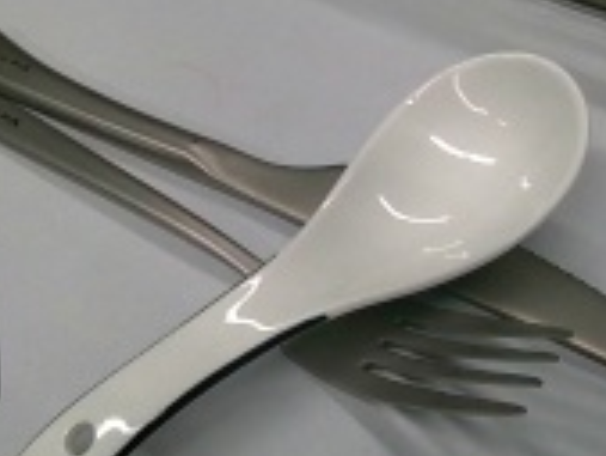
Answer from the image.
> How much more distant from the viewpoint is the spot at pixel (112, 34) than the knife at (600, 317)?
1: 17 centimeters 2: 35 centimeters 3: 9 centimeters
3: 9 centimeters
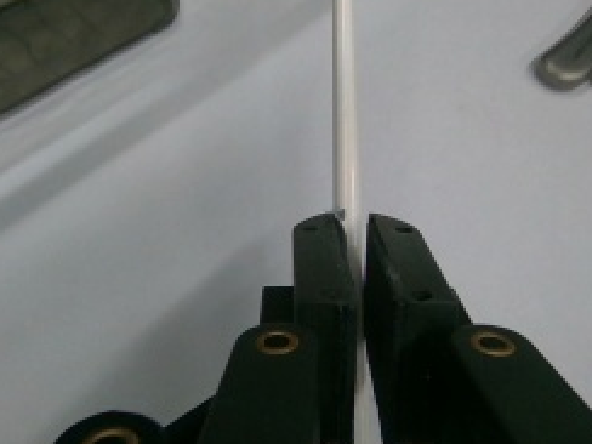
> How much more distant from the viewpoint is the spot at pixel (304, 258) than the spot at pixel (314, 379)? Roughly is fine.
3 centimeters
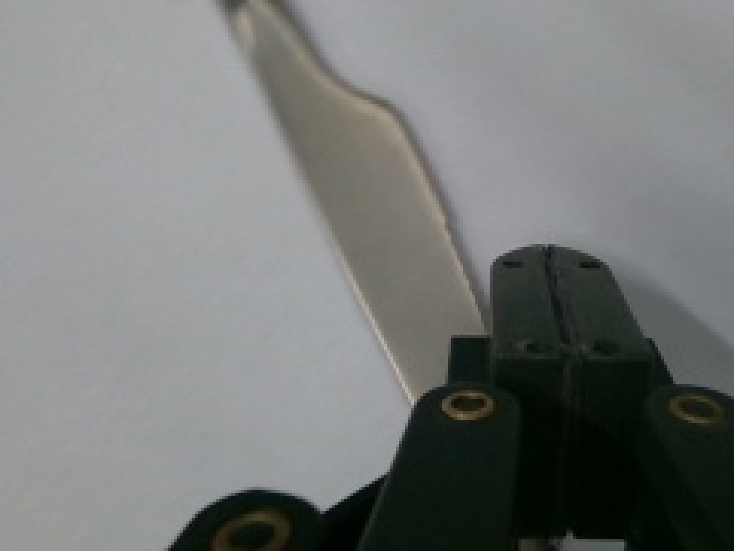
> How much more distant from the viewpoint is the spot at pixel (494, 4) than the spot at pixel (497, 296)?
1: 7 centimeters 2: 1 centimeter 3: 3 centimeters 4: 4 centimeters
4: 4 centimeters
